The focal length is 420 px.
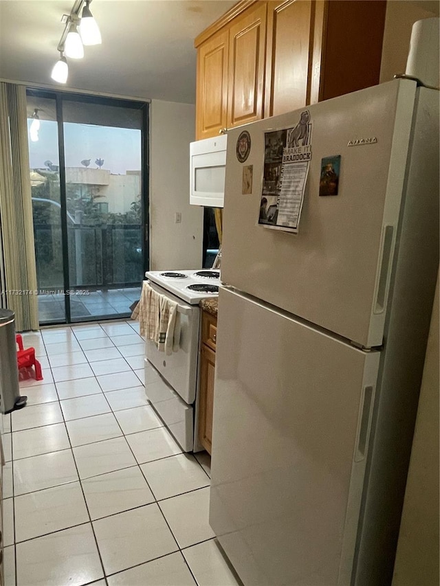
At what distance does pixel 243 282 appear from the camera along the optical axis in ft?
4.49

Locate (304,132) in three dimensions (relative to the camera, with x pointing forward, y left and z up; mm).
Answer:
(1041, -211, 403)

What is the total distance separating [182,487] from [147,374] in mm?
889

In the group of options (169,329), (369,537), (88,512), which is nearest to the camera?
(369,537)

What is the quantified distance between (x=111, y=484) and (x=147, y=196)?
126 inches

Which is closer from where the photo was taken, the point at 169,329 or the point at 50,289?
the point at 169,329

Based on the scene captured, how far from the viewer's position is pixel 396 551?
1.05m

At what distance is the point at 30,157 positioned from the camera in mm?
4016

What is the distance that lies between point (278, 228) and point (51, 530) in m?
1.62

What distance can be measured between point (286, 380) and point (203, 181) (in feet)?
5.12

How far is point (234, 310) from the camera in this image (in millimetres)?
1428

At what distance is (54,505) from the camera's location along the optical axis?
6.30 ft

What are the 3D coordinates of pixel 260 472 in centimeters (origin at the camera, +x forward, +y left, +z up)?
(135, -13, -58)

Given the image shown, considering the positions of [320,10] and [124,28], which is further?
[124,28]

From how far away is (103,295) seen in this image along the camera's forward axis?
184 inches

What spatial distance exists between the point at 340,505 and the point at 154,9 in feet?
8.02

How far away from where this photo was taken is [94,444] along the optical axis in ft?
7.87

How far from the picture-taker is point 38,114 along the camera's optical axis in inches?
158

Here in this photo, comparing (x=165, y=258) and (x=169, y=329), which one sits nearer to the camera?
(x=169, y=329)

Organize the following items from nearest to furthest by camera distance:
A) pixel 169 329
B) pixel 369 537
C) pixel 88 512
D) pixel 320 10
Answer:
pixel 369 537, pixel 320 10, pixel 88 512, pixel 169 329

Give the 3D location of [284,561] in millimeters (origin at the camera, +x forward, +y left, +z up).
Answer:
(1249, -195, -808)

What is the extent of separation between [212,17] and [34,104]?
96.6 inches

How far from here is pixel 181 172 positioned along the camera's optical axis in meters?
4.55
